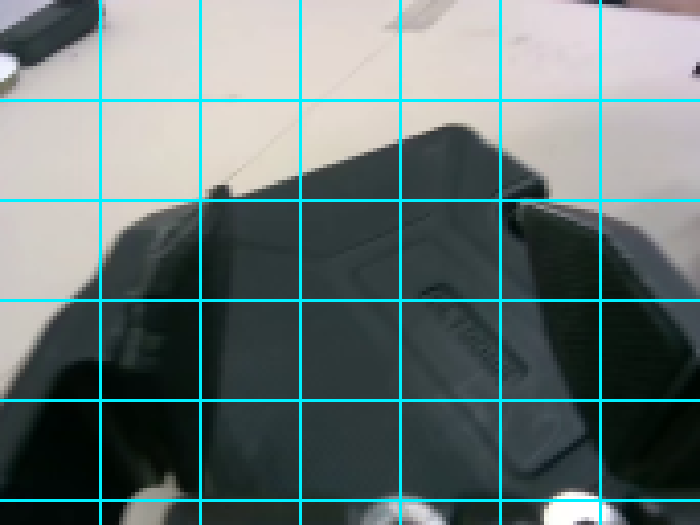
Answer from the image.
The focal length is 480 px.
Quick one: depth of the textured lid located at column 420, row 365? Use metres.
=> 0.146 metres
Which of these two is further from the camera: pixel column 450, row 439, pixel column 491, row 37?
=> pixel column 491, row 37
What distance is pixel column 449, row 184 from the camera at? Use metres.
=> 0.203 metres
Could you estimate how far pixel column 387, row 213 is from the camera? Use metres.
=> 0.191 metres
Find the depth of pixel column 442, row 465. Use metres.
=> 0.126 metres
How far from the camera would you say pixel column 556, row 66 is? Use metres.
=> 0.388 metres
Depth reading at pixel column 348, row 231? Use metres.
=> 0.185 metres
